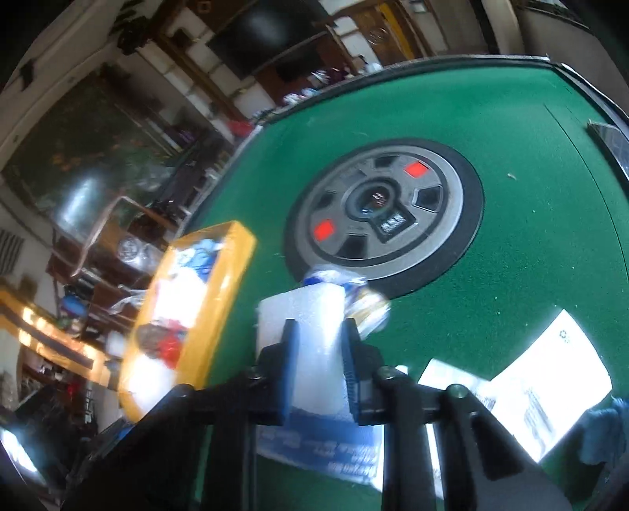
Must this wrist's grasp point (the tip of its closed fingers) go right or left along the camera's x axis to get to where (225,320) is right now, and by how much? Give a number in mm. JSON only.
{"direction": "left", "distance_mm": 108}

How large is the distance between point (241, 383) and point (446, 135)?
31.7 cm

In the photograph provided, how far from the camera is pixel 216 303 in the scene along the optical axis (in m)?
0.259

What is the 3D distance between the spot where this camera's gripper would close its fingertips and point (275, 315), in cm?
2.8

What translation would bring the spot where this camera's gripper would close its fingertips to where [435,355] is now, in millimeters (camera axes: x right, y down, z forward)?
(79, 23, 11)

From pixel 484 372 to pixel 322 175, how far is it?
0.295 meters

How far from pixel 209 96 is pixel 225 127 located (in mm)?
488

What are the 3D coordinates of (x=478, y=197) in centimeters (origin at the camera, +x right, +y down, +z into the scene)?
(14.6, -6.1, 17.6)

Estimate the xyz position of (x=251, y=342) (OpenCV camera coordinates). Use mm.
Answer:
(-66, 78, 233)

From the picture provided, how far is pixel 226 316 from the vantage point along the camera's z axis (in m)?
0.269

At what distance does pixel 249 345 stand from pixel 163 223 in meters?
0.902

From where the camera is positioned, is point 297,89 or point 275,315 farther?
point 297,89

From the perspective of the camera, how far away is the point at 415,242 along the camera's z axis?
0.631 ft

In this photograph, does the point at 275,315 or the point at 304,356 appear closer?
the point at 304,356

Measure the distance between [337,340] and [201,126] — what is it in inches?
140.03

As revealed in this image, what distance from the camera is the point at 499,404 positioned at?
9.7 centimetres

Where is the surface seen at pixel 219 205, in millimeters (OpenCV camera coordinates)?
(-202, -128, 470)

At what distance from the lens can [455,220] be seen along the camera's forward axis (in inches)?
7.08

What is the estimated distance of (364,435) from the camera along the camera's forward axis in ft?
0.379

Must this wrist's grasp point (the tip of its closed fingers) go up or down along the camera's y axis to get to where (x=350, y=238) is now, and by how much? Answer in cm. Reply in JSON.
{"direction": "up", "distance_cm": 6.4}

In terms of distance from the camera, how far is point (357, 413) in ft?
0.216

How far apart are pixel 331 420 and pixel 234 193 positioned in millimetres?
448

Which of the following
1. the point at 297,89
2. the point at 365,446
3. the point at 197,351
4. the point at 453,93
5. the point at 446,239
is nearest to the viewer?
the point at 365,446

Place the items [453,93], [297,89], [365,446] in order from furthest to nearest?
[297,89], [453,93], [365,446]

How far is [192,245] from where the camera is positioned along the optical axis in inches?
15.03

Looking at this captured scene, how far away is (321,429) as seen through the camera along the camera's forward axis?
128 millimetres

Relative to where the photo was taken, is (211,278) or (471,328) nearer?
(471,328)
